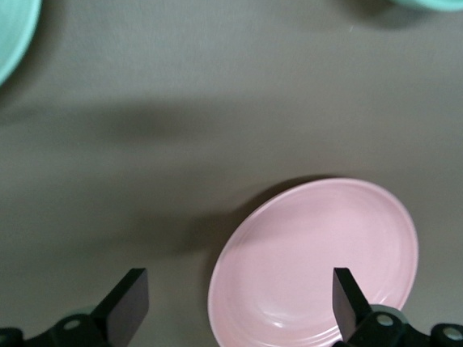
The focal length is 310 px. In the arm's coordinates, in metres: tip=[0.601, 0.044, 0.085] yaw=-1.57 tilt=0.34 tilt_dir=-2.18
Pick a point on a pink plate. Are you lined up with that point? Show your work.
Pink plate: at (269, 296)
Spot straight below the gripper: (214, 203)
Gap right in the image ≈ 0.044 m
Gap up in the image ≈ -0.097 m
Image right, in the arm's axes = (cos(yaw), sin(yaw)) = (cos(-1.57), sin(-1.57)) = (0.001, -1.000)
Image up, in the arm's axes = (-sin(yaw), cos(yaw)) = (1.000, 0.001)
Move = gap right × image right + gap up × image up = 0.044 × (0.001, -1.000) + (-0.097) × (1.000, 0.001) = (-0.097, -0.044) m
Target = tip + move = (0.601, 0.044) + (-0.097, -0.044) = (0.504, 0.000) m
Distance to move = √((-0.097)² + (-0.044)²) = 0.107 m
Lined up (within 0.02 m)? 0.107 ≥ 0.02, so no
